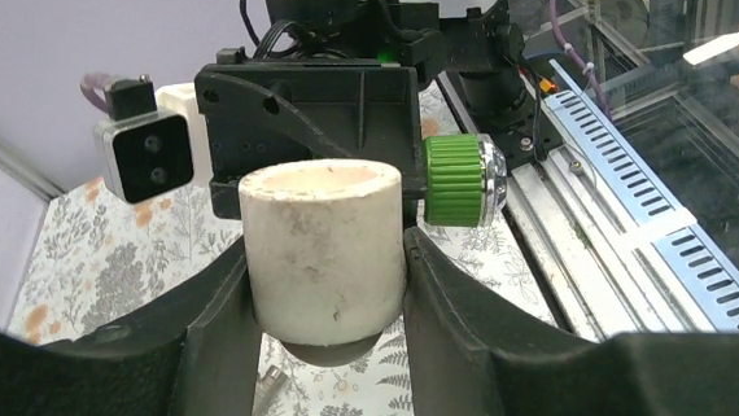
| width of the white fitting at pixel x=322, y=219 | 1.4 inches |
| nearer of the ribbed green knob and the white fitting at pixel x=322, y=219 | The white fitting |
